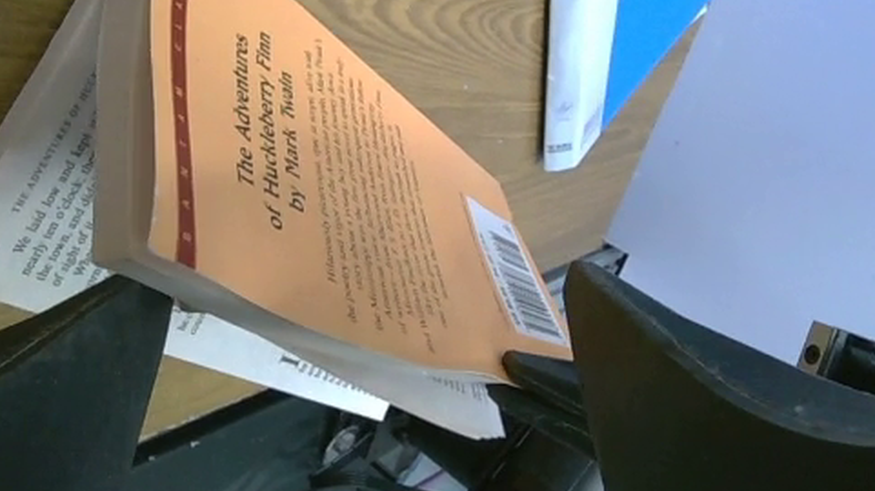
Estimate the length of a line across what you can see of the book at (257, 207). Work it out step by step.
Physical size ≈ 14.5 cm
Opposite edges: (35, 74), (502, 354)
Size in the image = √((502 − 35)² + (354 − 74)²) = 545 px
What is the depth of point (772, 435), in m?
0.068
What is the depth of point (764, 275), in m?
0.639
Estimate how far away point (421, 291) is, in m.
0.190
